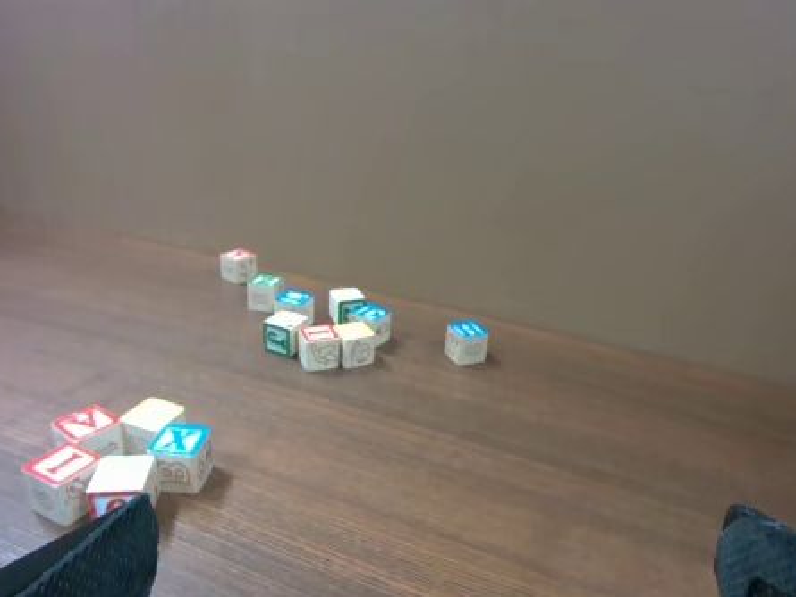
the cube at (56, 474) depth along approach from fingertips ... 180 millimetres
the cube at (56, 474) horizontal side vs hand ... Left
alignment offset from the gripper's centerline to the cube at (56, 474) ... Left by 212 millimetres; down by 139 millimetres
